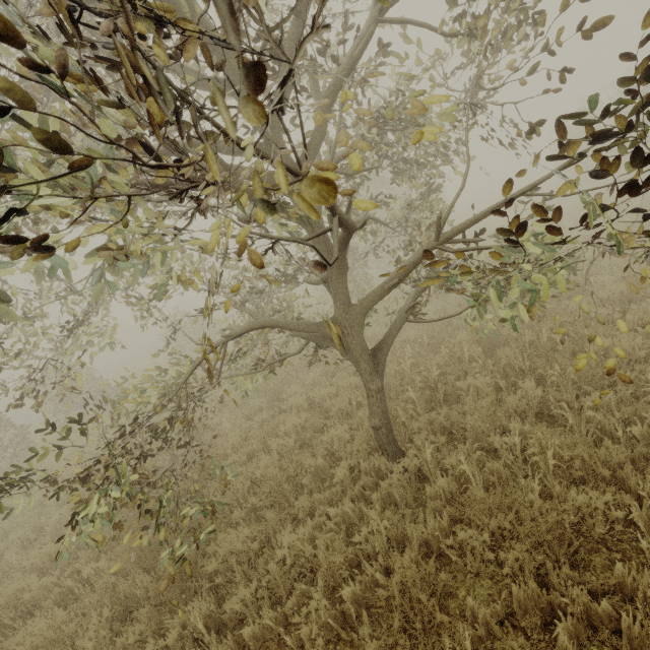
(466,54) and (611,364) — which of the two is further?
(466,54)

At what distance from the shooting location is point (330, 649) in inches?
123

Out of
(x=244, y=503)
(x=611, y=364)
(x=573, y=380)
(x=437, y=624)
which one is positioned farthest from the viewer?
(x=244, y=503)

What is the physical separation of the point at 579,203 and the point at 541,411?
15.0 m

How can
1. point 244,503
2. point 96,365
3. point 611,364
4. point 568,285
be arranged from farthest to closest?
point 96,365, point 568,285, point 244,503, point 611,364

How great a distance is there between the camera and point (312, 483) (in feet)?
16.8

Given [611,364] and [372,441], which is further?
[372,441]

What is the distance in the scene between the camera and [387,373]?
280 inches

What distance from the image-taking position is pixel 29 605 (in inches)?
188

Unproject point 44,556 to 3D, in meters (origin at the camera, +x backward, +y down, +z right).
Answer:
(-5.90, 4.19, -5.10)

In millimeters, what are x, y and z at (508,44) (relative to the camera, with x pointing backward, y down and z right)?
(-2957, -2555, 1668)

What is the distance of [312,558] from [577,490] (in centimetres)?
294

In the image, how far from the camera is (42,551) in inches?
214

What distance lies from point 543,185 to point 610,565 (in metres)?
33.1

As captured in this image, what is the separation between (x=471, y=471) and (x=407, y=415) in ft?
4.00

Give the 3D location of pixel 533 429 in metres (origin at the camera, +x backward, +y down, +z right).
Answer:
(-4.44, 1.42, 2.85)

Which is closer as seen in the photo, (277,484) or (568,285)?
(277,484)

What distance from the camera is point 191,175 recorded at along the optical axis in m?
2.78

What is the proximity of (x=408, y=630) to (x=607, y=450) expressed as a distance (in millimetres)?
2740

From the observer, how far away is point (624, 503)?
3.11 meters

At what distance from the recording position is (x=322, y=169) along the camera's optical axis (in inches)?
38.2

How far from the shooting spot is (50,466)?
10.3 m

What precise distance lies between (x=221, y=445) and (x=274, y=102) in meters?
6.72
